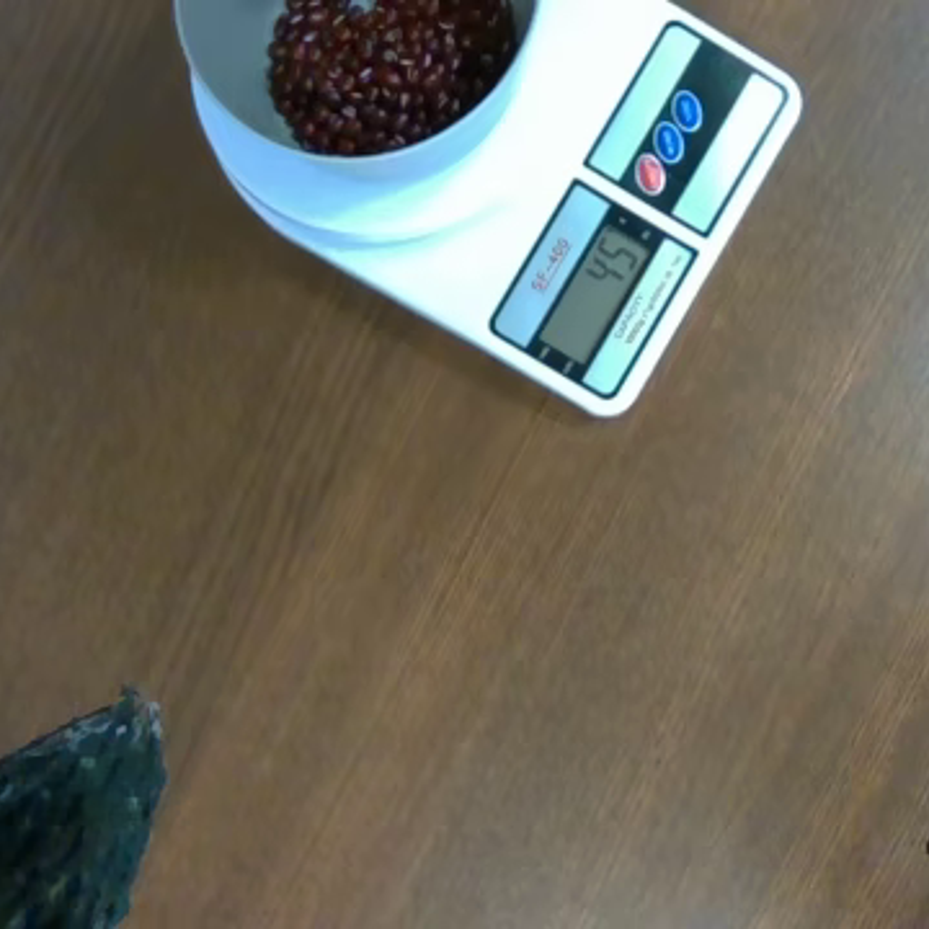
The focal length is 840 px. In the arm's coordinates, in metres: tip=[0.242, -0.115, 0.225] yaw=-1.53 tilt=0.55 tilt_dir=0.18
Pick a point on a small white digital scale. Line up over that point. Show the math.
Small white digital scale: pixel (548, 246)
Going straight down, the gripper lands at: (613, 607)
Offset right in the image ≈ -0.024 m
Offset up in the image ≈ 0.137 m
Image right, in the arm's axes = (cos(yaw), sin(yaw)) = (cos(-1.53), sin(-1.53)) = (0.041, -0.999)
Image up, in the arm's axes = (-sin(yaw), cos(yaw)) = (0.999, 0.041)
Move = offset right × image right + offset up × image up = -0.024 × (0.041, -0.999) + 0.137 × (0.999, 0.041) = (0.136, 0.030) m
Goal = tip + move = (0.242, -0.115) + (0.136, 0.030) = (0.378, -0.085) m
Length of the move = √(0.136² + 0.030²) = 0.139 m
Lined up to begin with (within 0.02 m)? 0.139 ≥ 0.02, so no
